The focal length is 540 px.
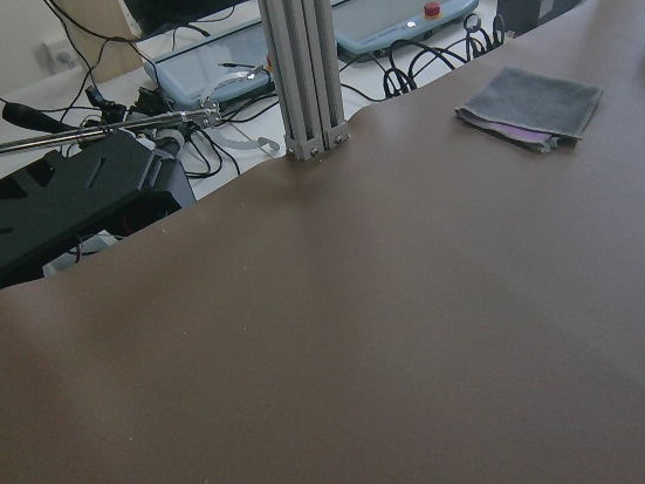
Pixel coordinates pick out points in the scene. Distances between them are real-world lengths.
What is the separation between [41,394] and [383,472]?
0.894 feet

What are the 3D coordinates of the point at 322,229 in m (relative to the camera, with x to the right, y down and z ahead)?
(0.000, -0.012, 0.521)

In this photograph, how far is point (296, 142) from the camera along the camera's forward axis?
1.916 feet

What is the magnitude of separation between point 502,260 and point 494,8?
75.6 cm

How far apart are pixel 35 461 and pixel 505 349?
1.146 ft

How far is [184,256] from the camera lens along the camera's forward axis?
52.0 centimetres

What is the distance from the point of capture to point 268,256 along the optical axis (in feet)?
1.657

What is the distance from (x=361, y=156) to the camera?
592 mm

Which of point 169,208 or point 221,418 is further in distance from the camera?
point 169,208

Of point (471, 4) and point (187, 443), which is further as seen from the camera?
point (471, 4)

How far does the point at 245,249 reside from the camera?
20.28 inches

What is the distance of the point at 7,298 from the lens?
0.504 meters

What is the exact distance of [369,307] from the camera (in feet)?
1.468

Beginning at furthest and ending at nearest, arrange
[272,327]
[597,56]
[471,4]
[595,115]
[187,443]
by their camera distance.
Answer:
1. [471,4]
2. [597,56]
3. [595,115]
4. [272,327]
5. [187,443]

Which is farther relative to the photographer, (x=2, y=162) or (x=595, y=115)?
(x=2, y=162)

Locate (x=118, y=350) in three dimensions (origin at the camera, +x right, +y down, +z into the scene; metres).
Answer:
(-0.167, 0.089, 0.451)

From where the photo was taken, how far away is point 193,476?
14.46 inches

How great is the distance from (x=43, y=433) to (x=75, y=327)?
0.096 m

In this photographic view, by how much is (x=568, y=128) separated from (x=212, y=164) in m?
0.481

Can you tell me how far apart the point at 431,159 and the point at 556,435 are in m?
0.309

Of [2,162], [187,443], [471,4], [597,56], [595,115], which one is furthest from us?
[471,4]

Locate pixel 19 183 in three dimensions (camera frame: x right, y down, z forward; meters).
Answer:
(-0.330, -0.064, 0.603)

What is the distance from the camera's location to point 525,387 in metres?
0.380
